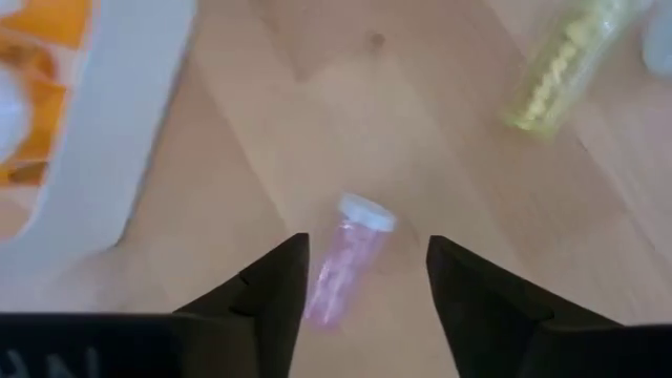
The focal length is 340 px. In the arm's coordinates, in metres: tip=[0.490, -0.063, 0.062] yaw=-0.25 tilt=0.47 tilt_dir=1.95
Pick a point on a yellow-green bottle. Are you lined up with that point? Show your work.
Yellow-green bottle: at (593, 21)
Where the gripper would land: (396, 234)
Error right in the image ≈ 0.080 m
Error up in the image ≈ 0.084 m
Image right, in the arm's axes = (cos(yaw), sin(yaw)) = (cos(-0.25), sin(-0.25)) = (0.969, -0.247)
Image up, in the arm's axes = (-sin(yaw), cos(yaw)) = (0.247, 0.969)
Move = error right × image right + error up × image up = 0.080 × (0.969, -0.247) + 0.084 × (0.247, 0.969) = (0.098, 0.062) m
Goal = tip + move = (0.490, -0.063) + (0.098, 0.062) = (0.588, -0.001) m
Length of the move = √(0.098² + 0.062²) = 0.116 m
Lined up (within 0.02 m)? 0.116 ≥ 0.02, so no
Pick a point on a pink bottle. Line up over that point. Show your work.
Pink bottle: at (368, 221)
Where the gripper would land: (396, 234)
Error right in the image ≈ -0.014 m
Error up in the image ≈ 0.007 m
Image right, in the arm's axes = (cos(yaw), sin(yaw)) = (cos(-0.25), sin(-0.25)) = (0.969, -0.247)
Image up, in the arm's axes = (-sin(yaw), cos(yaw)) = (0.247, 0.969)
Move = error right × image right + error up × image up = -0.014 × (0.969, -0.247) + 0.007 × (0.247, 0.969) = (-0.012, 0.010) m
Goal = tip + move = (0.490, -0.063) + (-0.012, 0.010) = (0.478, -0.053) m
Length of the move = √((-0.012)² + 0.010²) = 0.016 m
Lined up before moving (within 0.02 m)? 0.016 < 0.02, so yes
